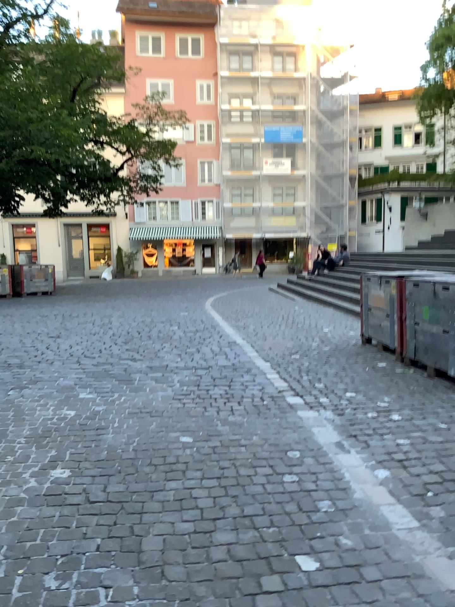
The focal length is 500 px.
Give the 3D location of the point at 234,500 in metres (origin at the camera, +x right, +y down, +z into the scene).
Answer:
(0.04, 1.03, 2.55)

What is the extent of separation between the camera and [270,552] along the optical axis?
2.13 m

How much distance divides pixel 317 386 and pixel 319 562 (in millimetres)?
2523

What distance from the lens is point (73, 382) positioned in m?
4.62

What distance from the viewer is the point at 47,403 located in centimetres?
400

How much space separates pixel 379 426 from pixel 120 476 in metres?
1.83

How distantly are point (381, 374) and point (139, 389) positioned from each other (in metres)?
2.26

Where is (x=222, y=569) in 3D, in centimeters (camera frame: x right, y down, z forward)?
(-2, 109, 203)

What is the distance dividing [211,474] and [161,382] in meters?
1.95

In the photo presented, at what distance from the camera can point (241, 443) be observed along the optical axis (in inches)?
130

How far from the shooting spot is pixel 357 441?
10.9 feet

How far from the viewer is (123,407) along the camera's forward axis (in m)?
3.97

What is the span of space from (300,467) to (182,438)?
844mm

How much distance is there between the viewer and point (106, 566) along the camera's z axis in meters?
2.02

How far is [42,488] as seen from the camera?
104 inches

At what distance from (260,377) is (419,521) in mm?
2570

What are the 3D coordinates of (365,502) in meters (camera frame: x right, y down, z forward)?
(0.70, 1.03, 2.53)

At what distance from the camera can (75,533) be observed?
7.37 feet
